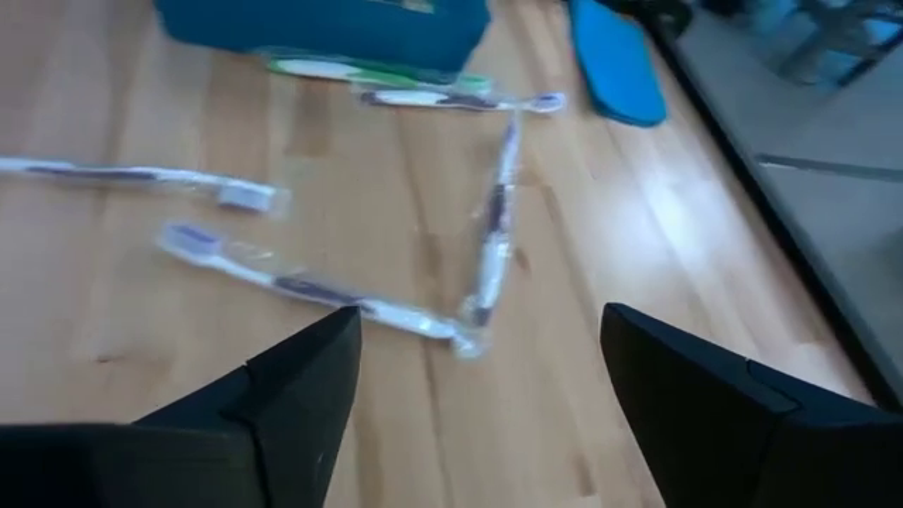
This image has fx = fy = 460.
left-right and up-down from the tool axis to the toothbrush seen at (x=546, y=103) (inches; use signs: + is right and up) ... +3.1, +1.3
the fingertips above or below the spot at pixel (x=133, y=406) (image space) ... above
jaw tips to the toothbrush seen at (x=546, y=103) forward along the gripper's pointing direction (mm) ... 343
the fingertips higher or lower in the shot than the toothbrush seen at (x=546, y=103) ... lower
